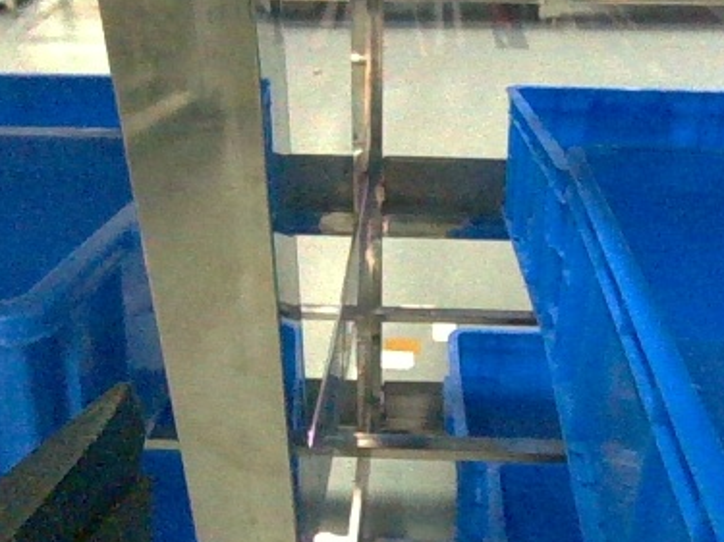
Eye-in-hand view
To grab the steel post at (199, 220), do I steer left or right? Looks like left.
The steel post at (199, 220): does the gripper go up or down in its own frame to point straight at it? Go down.
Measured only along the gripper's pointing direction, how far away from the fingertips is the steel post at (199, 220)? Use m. 0.109 m forward.
